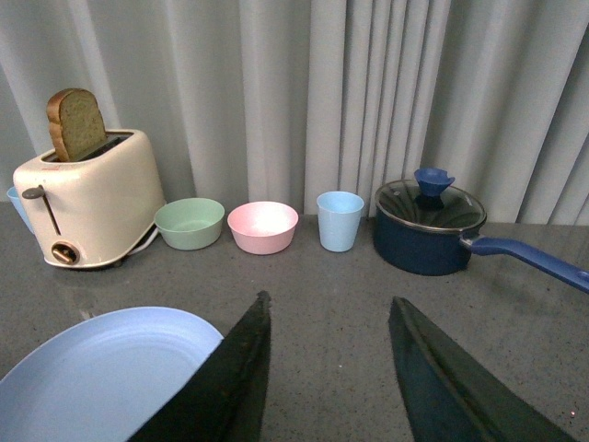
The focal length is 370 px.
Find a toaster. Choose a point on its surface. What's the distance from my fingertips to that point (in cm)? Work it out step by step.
Where the fingertips would meet: pixel (323, 307), depth ≈ 10.0 cm
Toaster: pixel (87, 197), depth ≈ 49.8 cm
Forward = object depth − fingertip depth = 49.8 − 10.0 = 39.8 cm
Right of the fingertips ≈ -29.1 cm
Down from the fingertips ≈ -6.1 cm
Distance = √(forward² + right² + down²) = √(39.8² + (-29.1)² + (-6.1)²) = 49.7 cm
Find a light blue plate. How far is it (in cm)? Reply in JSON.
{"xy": [106, 373], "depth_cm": 38.5}
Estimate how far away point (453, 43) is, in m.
0.577
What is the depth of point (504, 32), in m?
0.541
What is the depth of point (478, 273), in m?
0.571
